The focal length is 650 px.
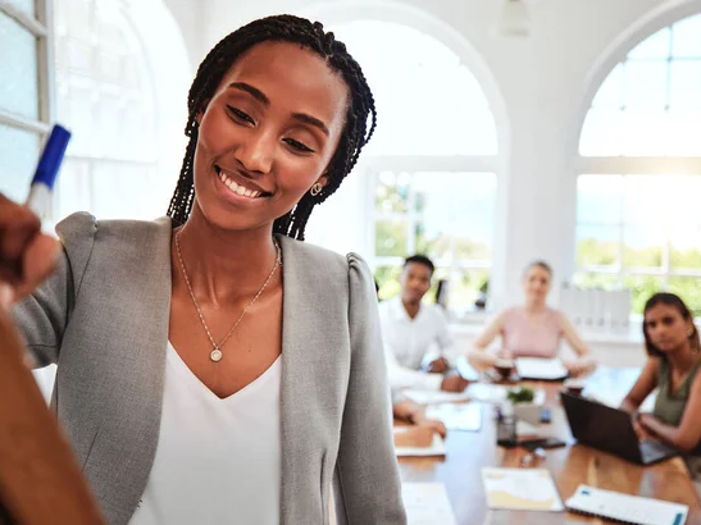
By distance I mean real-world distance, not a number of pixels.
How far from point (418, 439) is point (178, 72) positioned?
10.3ft

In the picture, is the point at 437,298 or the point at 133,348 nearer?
the point at 133,348

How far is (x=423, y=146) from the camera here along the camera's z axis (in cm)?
524

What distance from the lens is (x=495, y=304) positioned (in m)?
5.09

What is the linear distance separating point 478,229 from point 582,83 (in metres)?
1.33

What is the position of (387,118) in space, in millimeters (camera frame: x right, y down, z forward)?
(299, -1161, 5242)

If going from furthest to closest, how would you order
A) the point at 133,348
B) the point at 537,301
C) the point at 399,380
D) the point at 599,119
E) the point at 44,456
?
the point at 599,119 > the point at 537,301 > the point at 399,380 > the point at 133,348 > the point at 44,456

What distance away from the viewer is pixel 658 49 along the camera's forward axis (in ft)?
16.0

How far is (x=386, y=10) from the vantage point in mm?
4894

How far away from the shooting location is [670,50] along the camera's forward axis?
4.87 metres

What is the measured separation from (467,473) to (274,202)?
157 centimetres

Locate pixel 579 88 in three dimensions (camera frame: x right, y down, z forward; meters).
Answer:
(1.65, -1.25, 4.69)

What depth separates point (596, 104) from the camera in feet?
16.4

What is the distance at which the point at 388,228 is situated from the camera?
5375 mm

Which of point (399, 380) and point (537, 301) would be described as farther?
point (537, 301)

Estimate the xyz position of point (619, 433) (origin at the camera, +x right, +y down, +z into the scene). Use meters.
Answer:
(0.94, 0.60, 2.27)

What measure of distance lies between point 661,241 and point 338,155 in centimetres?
476

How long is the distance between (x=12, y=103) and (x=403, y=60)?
3.89m

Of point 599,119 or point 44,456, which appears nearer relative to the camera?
point 44,456

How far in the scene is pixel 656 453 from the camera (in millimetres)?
2341

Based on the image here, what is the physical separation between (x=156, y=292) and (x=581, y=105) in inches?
182

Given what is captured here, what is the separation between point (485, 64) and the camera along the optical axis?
4.76 m

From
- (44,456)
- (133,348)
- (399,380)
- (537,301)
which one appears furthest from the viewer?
(537,301)
